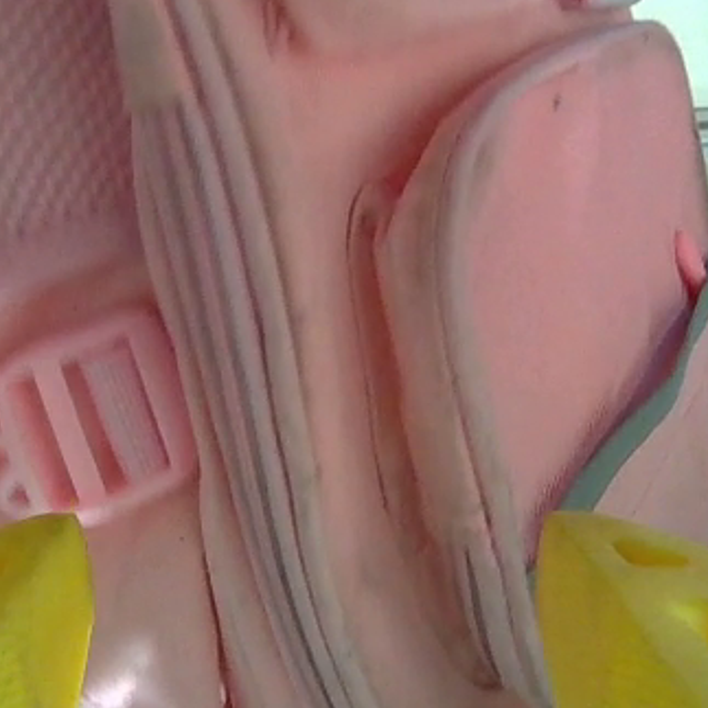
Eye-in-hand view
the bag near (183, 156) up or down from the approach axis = up
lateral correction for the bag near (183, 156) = left
